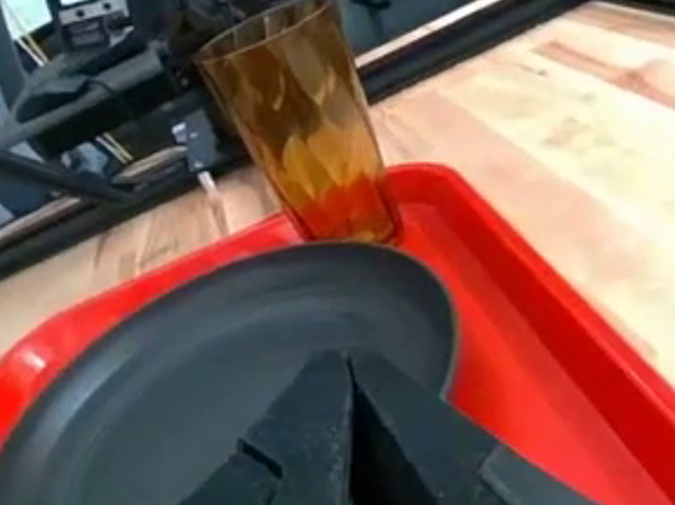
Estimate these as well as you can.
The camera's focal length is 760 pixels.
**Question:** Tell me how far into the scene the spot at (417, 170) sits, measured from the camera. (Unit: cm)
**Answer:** The depth of the spot at (417, 170) is 54.2 cm.

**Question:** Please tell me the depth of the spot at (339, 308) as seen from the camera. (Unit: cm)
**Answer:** The range from the camera to the spot at (339, 308) is 43.1 cm.

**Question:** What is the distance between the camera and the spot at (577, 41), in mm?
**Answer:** The spot at (577, 41) has a depth from the camera of 702 mm.

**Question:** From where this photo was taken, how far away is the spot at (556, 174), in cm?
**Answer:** From the lens, the spot at (556, 174) is about 51.1 cm away.

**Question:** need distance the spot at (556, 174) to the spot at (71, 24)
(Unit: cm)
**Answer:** The distance separating the spot at (556, 174) and the spot at (71, 24) is roughly 36.5 cm.

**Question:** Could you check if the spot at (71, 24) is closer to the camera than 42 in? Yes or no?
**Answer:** Yes

